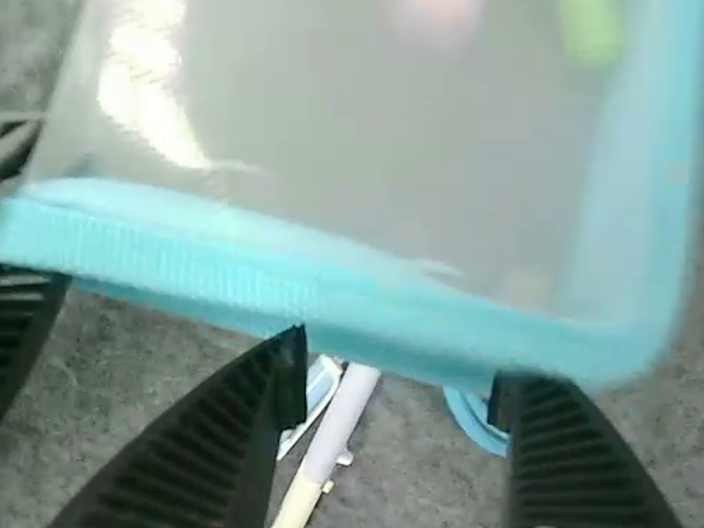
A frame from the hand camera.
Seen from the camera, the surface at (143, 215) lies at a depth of 5 inches.
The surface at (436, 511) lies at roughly 10 inches from the camera.
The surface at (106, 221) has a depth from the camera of 5 inches.
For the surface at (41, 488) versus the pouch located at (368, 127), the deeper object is the surface at (41, 488).
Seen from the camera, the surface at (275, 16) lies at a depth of 8 inches.
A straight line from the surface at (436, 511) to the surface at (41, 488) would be 6 inches long.
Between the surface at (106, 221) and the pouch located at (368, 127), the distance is 4 inches.
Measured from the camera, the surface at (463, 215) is 8 inches away.
